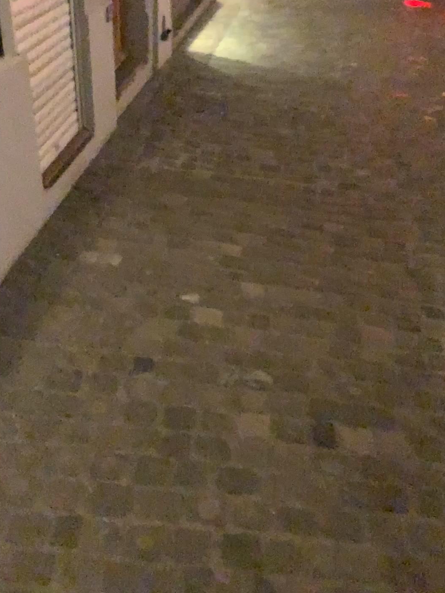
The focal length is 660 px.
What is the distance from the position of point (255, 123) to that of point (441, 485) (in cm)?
292

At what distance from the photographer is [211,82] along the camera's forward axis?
4874 millimetres

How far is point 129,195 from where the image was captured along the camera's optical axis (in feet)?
10.2

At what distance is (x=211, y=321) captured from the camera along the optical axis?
2278 mm

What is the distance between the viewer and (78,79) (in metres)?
3.19

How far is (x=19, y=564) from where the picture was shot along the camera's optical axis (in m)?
1.41

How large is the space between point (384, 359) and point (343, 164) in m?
1.80

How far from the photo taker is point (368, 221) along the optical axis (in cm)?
312

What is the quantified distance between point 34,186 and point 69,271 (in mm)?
410

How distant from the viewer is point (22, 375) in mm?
1939

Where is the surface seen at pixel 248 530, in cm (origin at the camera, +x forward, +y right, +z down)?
(155, 6, 55)

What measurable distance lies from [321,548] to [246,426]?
0.43 meters

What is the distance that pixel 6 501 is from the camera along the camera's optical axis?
1551 mm

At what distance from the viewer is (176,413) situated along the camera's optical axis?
73.5 inches

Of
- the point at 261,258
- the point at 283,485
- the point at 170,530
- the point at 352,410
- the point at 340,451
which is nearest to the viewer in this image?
the point at 170,530

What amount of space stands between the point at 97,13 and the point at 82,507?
8.60 ft

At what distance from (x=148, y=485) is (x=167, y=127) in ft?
9.07

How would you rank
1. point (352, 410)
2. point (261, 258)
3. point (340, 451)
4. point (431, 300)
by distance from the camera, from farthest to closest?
1. point (261, 258)
2. point (431, 300)
3. point (352, 410)
4. point (340, 451)

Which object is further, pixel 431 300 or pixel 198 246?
pixel 198 246

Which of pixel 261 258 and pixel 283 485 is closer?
pixel 283 485

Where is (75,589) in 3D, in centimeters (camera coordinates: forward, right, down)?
(138, -31, 62)

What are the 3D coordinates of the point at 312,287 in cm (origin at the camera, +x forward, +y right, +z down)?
(255, 34, -3)
